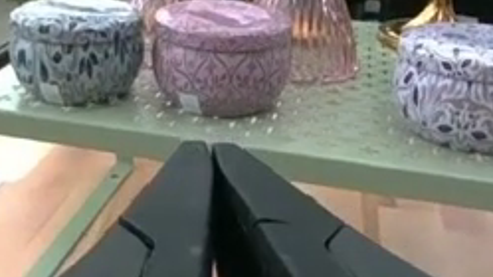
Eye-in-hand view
Operator: how wide would u say the lavender patterned holder at <220, 50> is
Measure in centimetres.
Robot: The lavender patterned holder at <220, 50>: about 6.7 centimeters.
Operator: What distance is the lavender patterned holder at <220, 50> from the camera at? Measure in centimetres.
Robot: The depth is 29.6 centimeters.
